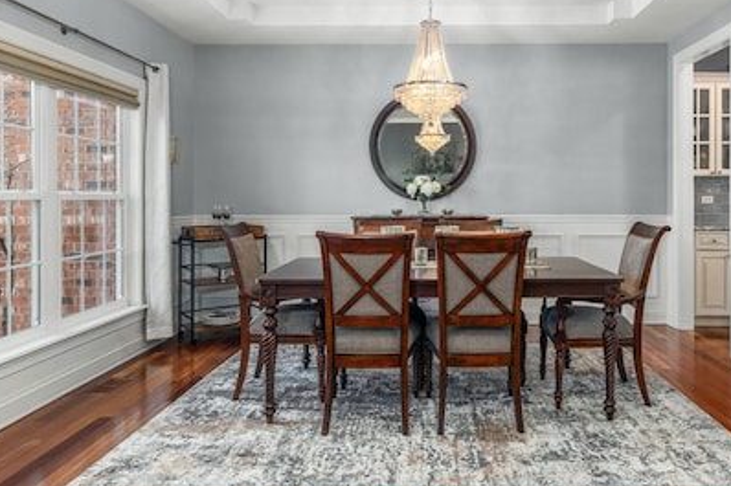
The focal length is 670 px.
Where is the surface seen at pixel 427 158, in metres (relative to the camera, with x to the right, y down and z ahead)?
(0.55, -0.75, 5.80)

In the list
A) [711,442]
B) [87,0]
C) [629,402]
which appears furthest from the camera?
[87,0]

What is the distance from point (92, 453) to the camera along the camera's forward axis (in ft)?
10.2

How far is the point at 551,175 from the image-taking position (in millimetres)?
5758

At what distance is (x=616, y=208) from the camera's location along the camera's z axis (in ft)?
18.8

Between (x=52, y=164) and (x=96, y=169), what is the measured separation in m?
0.60

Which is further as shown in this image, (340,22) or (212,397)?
(340,22)

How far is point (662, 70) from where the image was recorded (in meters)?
5.57

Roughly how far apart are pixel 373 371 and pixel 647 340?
7.37 ft

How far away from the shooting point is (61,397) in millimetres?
3970

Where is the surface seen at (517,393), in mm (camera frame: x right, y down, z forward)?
(711, 698, 3112)

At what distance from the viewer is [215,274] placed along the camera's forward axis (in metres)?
6.00

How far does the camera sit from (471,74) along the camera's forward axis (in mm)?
5728

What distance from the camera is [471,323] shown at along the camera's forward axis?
3.13 m

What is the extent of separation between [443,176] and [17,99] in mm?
3284

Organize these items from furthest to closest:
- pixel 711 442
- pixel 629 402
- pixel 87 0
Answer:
pixel 87 0
pixel 629 402
pixel 711 442

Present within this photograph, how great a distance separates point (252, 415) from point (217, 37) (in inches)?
136

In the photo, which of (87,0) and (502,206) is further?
(502,206)

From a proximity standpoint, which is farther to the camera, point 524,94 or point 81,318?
point 524,94

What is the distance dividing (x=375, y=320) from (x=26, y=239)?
2.06 metres

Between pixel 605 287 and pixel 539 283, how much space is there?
336 millimetres

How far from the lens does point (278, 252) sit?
19.9ft

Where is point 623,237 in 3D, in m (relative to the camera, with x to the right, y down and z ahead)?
(2.28, -0.05, 5.70)
